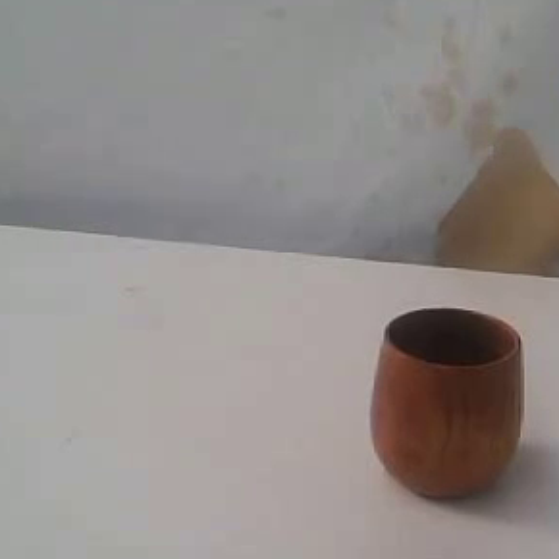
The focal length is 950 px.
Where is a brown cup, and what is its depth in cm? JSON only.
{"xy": [448, 382], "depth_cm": 42.0}
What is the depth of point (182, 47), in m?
0.704
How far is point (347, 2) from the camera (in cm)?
67.7
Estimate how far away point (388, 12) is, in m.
0.677
